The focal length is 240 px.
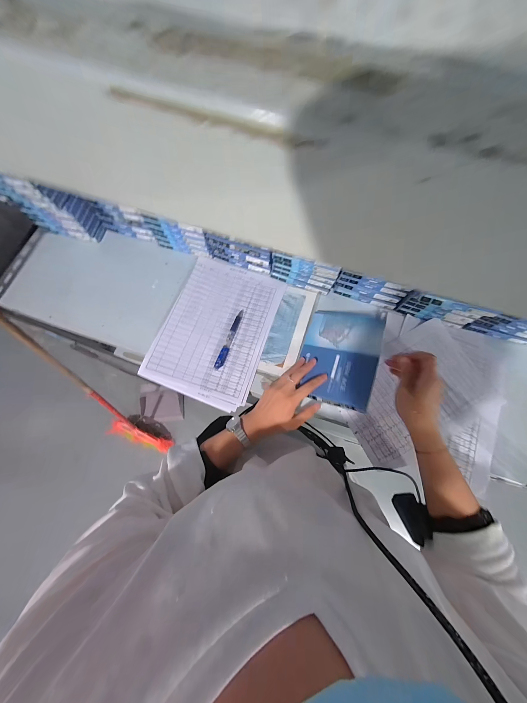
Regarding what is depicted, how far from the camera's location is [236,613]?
0.17 metres

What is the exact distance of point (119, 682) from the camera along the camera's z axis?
144 millimetres

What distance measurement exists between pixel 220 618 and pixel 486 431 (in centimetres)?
54.0

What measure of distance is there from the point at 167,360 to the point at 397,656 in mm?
483

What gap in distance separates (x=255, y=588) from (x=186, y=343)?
16.14 inches

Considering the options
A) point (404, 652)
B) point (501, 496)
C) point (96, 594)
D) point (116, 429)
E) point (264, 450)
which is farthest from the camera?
point (501, 496)

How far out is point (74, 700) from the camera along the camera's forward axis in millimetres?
138

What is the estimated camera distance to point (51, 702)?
0.449 feet

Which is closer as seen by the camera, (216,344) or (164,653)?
(164,653)

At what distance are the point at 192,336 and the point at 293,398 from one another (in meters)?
0.25

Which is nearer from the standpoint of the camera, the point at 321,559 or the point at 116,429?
the point at 321,559

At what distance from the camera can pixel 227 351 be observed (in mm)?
502

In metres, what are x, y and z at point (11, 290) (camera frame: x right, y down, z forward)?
(-0.561, -0.135, 0.541)

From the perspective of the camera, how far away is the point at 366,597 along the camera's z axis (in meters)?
0.20

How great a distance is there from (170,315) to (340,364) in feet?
1.21

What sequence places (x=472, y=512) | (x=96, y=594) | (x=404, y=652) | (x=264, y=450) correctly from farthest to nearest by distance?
1. (x=264, y=450)
2. (x=472, y=512)
3. (x=96, y=594)
4. (x=404, y=652)

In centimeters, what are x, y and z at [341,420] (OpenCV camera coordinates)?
(15.1, 13.4, 47.3)

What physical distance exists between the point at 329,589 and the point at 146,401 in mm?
1440

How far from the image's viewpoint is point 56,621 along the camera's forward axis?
0.583 feet

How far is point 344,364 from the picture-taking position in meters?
0.45

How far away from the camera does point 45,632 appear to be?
0.560ft

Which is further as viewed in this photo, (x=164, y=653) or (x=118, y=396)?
(x=118, y=396)

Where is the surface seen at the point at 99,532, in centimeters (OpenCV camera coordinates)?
(-21.3, 23.3, 31.5)
